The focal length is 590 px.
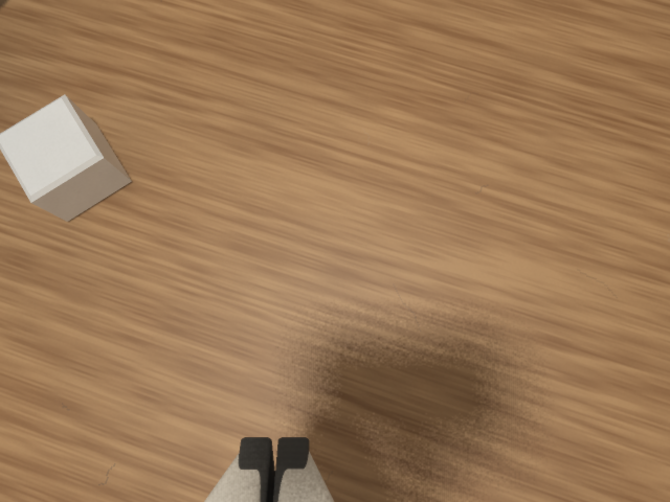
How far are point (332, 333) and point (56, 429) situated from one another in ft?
0.34

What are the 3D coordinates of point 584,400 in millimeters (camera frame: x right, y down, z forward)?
(85, 51, 203)

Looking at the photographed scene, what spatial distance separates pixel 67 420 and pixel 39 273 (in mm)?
55

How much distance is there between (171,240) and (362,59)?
10.1 cm

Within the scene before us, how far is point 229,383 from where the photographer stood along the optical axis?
0.21 meters

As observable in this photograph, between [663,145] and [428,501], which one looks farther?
[663,145]

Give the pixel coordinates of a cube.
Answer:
[62, 159]

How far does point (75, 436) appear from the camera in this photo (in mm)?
207

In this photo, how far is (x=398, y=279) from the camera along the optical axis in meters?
0.21

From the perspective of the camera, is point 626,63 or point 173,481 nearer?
point 173,481

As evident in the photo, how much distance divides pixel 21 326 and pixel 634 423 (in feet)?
0.71

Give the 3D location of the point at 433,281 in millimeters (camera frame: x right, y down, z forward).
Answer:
(35, 11, 213)

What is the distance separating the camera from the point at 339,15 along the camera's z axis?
236mm

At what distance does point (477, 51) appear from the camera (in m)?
0.23

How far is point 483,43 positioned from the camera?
23.1 cm

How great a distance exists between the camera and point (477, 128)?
22.4cm

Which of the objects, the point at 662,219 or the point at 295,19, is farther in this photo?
the point at 295,19

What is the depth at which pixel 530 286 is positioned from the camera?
0.21 meters
